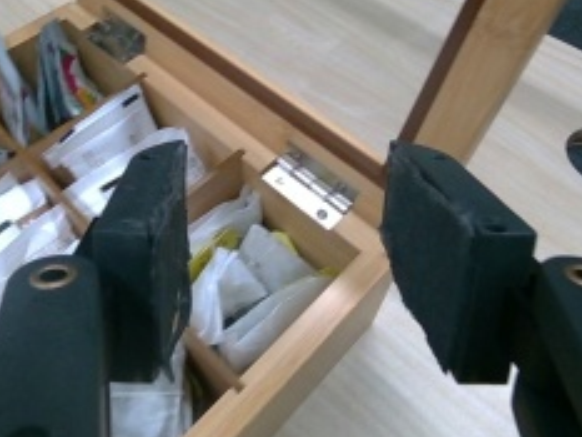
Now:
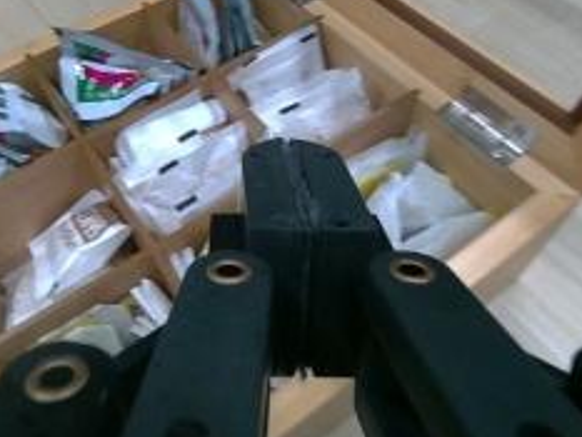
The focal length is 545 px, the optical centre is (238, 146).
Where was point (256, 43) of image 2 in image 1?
[74, 113]
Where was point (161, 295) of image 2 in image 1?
out of view
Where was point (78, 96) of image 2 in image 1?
out of view
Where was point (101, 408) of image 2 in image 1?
on the gripper
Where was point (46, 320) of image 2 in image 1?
out of view
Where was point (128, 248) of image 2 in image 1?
out of view
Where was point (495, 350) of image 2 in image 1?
on the gripper
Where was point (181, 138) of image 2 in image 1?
out of view
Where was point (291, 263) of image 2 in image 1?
on the gripper
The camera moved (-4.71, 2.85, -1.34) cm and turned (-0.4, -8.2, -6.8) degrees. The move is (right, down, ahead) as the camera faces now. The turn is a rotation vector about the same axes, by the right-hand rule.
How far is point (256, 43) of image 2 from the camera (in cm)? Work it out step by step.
In image 1: (74, 113)
Lens distortion: small
Corrected for the turn = (74, 113) rotated by (0.4, 8.2, 6.8) degrees = (161, 96)
Disparity in x = 161 - 256 = -95 px
Pixels from centre = 161 - 238 = -77 px
Depth = (focal length * move right - pixels from centre * move ahead) / disparity = (545 * (-4.71) - (-77) * (-1.34)) / (-95) = (-2566.95 - 103.18) / (-95) = -2670.13 / (-95) = 28.1 cm
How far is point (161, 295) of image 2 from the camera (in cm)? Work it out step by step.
In image 1: out of view, so can't triangulate
Depth ~ 20.5 cm
